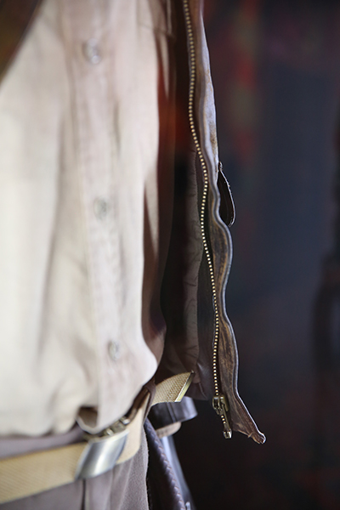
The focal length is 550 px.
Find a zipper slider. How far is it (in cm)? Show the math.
Location: (223, 413)
Edge pixels: (219, 393), (229, 439)
Apparent size = sqrt((229 - 219)^2 + (439 - 393)^2) = 47 px
True size ≈ 3.7 cm
Distance = focal length * true size / apparent size = 550 * 3.7 / 47 = 43.3 cm
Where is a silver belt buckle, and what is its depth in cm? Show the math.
Location: (102, 450)
Edge pixels: (77, 478), (128, 421)
Apparent size = sqrt((128 - 77)^2 + (478 - 421)^2) = 76 px
True size ≈ 5.1 cm
Distance = focal length * true size / apparent size = 550 * 5.1 / 76 = 36.9 cm
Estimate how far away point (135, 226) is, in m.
0.368
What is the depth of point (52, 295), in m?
0.344
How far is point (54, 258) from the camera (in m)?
0.342
